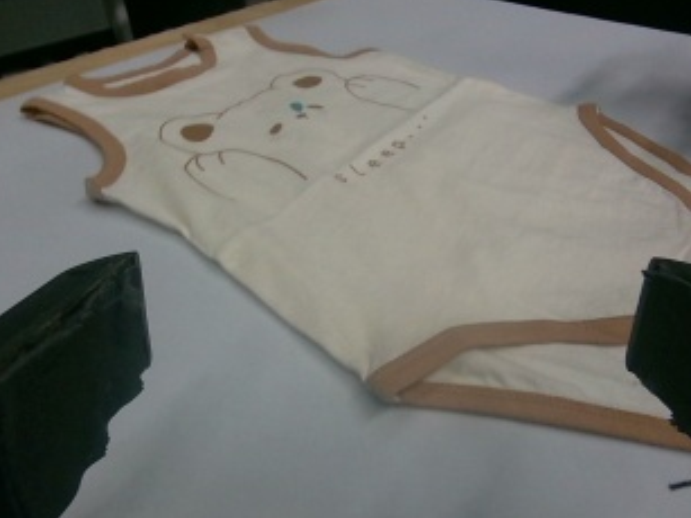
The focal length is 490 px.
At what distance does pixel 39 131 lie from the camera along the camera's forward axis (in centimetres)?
31.9

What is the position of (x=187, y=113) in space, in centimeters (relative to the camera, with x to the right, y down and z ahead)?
(-10.9, -10.1, 33.8)

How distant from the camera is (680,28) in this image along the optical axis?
0.537 meters

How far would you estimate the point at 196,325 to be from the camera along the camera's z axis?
0.196 m

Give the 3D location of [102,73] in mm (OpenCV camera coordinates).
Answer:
(-200, -153, 397)

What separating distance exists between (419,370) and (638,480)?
76 millimetres

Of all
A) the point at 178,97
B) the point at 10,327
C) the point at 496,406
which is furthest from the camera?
the point at 178,97

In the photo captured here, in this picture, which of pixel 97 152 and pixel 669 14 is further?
pixel 669 14

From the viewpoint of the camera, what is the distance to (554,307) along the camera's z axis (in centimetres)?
20.7

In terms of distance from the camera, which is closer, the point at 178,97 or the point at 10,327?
the point at 10,327

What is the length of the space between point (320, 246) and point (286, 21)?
1.189ft

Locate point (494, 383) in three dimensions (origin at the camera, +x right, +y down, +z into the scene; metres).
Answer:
(0.054, 0.045, 0.178)

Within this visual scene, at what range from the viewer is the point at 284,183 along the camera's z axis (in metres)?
0.273

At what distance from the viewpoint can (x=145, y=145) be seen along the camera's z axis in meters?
0.302

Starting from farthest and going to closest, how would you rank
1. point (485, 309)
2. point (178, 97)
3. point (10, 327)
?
point (178, 97)
point (485, 309)
point (10, 327)

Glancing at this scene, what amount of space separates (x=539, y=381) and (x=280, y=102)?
0.264 m

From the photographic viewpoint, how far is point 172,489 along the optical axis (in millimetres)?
148

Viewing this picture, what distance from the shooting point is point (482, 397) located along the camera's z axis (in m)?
0.173

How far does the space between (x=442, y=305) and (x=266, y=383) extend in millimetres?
80

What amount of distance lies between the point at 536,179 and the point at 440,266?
10.1 centimetres

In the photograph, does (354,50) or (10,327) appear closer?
(10,327)

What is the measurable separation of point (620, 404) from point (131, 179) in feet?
0.846

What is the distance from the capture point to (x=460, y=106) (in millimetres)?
352
